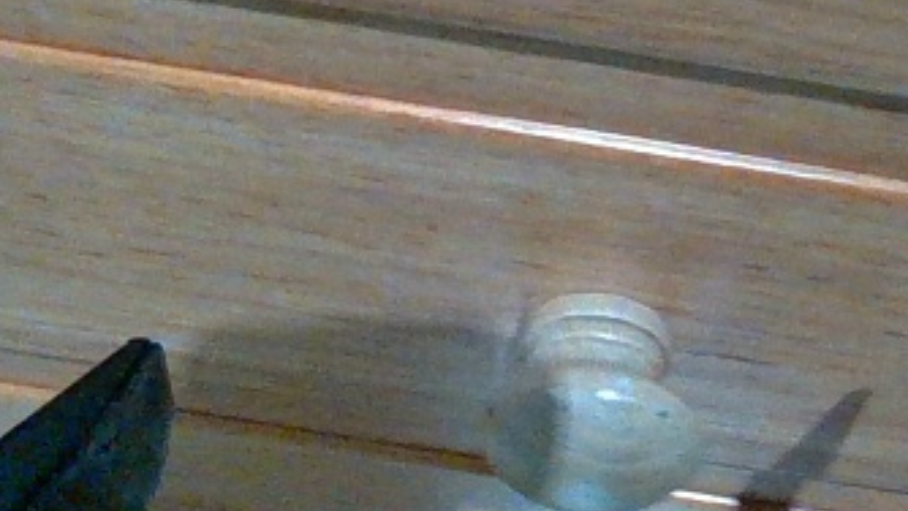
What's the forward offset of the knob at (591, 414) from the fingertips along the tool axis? about 0.007 metres
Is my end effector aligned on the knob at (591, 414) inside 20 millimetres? yes
